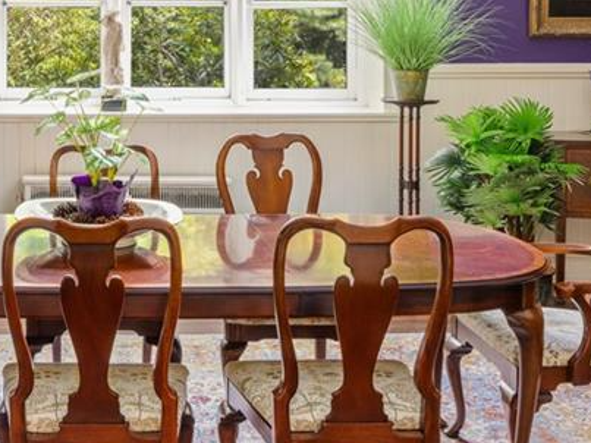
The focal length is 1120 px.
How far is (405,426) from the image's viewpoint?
2566mm

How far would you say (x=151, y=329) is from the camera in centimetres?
290

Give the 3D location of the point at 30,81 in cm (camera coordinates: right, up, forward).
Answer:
(-138, 73, 569)

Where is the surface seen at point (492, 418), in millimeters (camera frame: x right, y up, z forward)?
(618, -629, 3796)

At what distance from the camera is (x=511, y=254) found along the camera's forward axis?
303 centimetres

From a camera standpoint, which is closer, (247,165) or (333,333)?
(333,333)

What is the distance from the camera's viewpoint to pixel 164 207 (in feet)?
11.3

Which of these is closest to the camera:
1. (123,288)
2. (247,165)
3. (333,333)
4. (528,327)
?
(123,288)

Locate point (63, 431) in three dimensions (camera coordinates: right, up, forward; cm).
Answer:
(-50, -46, 241)

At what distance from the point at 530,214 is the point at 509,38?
121 cm

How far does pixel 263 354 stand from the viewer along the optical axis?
14.9ft

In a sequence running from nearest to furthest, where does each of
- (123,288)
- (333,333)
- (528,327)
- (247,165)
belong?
(123,288), (528,327), (333,333), (247,165)

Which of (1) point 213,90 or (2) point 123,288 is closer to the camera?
(2) point 123,288

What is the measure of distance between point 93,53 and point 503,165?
2.17m

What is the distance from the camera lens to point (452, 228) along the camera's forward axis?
11.3 feet

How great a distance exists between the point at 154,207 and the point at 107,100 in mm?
1997

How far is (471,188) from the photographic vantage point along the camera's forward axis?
204 inches

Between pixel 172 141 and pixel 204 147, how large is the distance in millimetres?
165

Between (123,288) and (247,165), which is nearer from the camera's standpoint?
(123,288)

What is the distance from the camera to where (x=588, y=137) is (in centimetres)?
555

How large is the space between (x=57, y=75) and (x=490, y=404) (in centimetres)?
291

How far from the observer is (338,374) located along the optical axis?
2.76 metres

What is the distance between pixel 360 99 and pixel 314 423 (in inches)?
141
